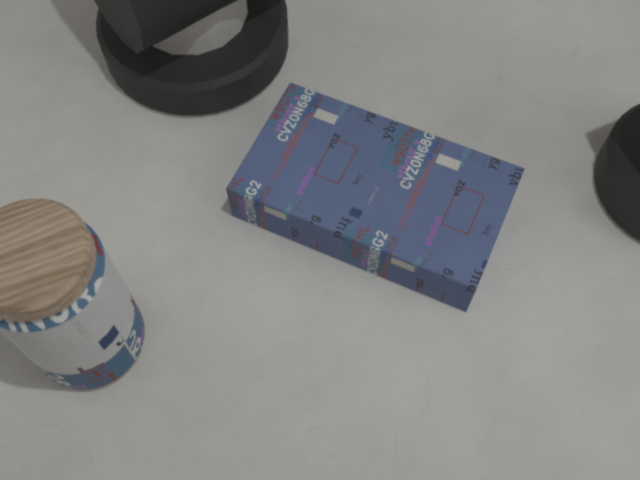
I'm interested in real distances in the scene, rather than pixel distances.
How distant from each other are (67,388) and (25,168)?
0.166 meters

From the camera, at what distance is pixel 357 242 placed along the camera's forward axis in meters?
0.464

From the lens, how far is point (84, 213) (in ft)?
1.687

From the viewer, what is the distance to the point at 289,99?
0.512 m

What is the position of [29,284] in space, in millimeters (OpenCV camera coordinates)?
(-136, 21, 356)

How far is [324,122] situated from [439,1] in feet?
0.573

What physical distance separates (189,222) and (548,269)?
0.782 feet

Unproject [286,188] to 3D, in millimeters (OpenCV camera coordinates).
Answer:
(-21, -32, 480)

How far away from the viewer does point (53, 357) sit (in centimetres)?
40.0

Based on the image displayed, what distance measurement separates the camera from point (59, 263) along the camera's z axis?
1.186 ft

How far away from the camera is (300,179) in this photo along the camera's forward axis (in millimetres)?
483

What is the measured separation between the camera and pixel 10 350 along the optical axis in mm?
470

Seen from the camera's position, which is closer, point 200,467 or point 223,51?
point 200,467

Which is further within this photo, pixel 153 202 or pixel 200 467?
pixel 153 202

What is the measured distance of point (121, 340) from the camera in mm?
429

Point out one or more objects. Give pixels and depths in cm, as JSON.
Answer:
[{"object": "box", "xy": [375, 194], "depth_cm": 47.8}]

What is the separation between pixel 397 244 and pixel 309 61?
186 millimetres

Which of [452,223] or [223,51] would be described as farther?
[223,51]
